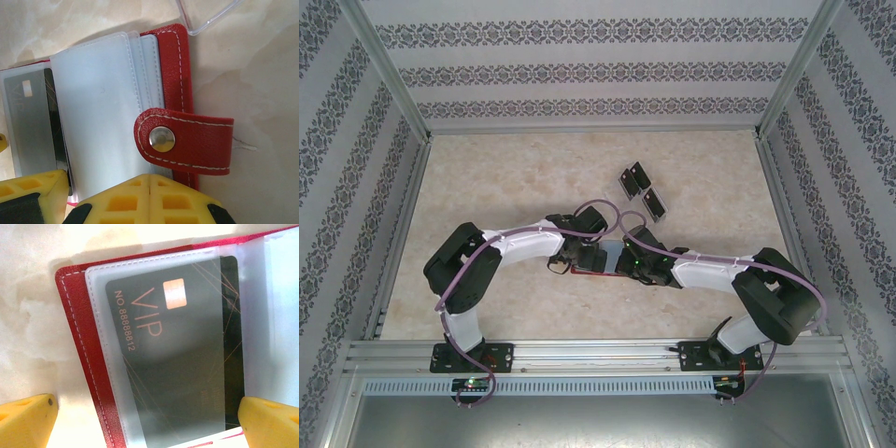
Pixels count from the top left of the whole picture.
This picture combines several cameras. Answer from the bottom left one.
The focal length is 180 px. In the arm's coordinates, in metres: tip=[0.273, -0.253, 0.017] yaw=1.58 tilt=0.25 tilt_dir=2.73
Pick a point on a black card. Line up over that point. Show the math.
Black card: at (187, 364)
Where the gripper would land: (148, 404)
Error right in the image: about 0.017 m
Error up in the image: about 0.023 m
Image right, in the arm's axes = (cos(yaw), sin(yaw)) = (cos(1.58), sin(1.58)) = (-0.009, 1.000)
Image up, in the arm's axes = (-sin(yaw), cos(yaw)) = (-1.000, -0.009)
Move = error right * image right + error up * image up = 0.017 * (-0.009, 1.000) + 0.023 * (-1.000, -0.009) = (-0.023, 0.017) m
New position = tip + move = (0.273, -0.253) + (-0.023, 0.017) = (0.250, -0.236) m
Length of the move = sqrt((-0.023)^2 + 0.017^2) = 0.029 m
Lined up to begin with (within 0.02 m)? 0.029 >= 0.02, so no
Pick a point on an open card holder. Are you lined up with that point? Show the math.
Open card holder: at (77, 341)
Where the gripper would land: (148, 404)
Error right in the image: about -0.033 m
Error up in the image: about 0.033 m
Image right, in the arm's axes = (cos(yaw), sin(yaw)) = (cos(1.58), sin(1.58)) = (-0.009, 1.000)
Image up, in the arm's axes = (-sin(yaw), cos(yaw)) = (-1.000, -0.009)
Move = error right * image right + error up * image up = -0.033 * (-0.009, 1.000) + 0.033 * (-1.000, -0.009) = (-0.033, -0.033) m
New position = tip + move = (0.273, -0.253) + (-0.033, -0.033) = (0.240, -0.286) m
Length of the move = sqrt((-0.033)^2 + (-0.033)^2) = 0.047 m
Lined up (within 0.02 m)? 0.047 >= 0.02, so no
